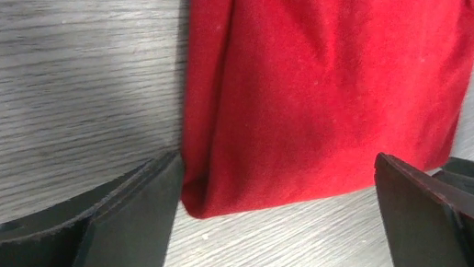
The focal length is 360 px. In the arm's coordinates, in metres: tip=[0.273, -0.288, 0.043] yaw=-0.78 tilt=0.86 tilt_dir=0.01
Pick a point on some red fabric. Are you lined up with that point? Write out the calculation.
Red fabric: at (341, 5)
Where the gripper would land if lowered vertically: (268, 156)
Offset right in the image ~ 0.046 m
Offset up in the image ~ 0.062 m
Image right, in the arm's axes = (cos(yaw), sin(yaw)) = (cos(-0.78), sin(-0.78)) = (0.711, -0.703)
Image up, in the arm's axes = (-sin(yaw), cos(yaw)) = (0.703, 0.711)
Move = offset right * image right + offset up * image up = 0.046 * (0.711, -0.703) + 0.062 * (0.703, 0.711) = (0.076, 0.012) m
Goal = tip + move = (0.273, -0.288) + (0.076, 0.012) = (0.349, -0.276) m
Distance to move = sqrt(0.076**2 + 0.012**2) = 0.077 m
Lined up (within 0.02 m)? 0.077 >= 0.02, so no
